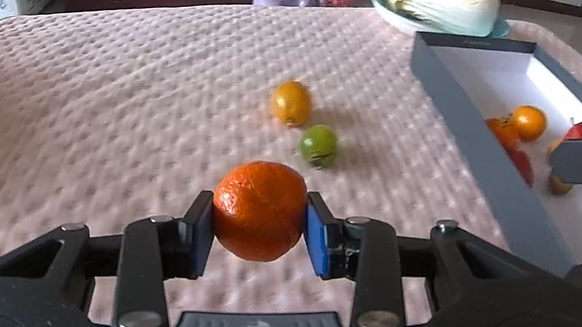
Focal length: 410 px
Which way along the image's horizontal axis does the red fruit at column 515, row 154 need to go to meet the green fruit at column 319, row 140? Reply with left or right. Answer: left
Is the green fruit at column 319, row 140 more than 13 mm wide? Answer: yes
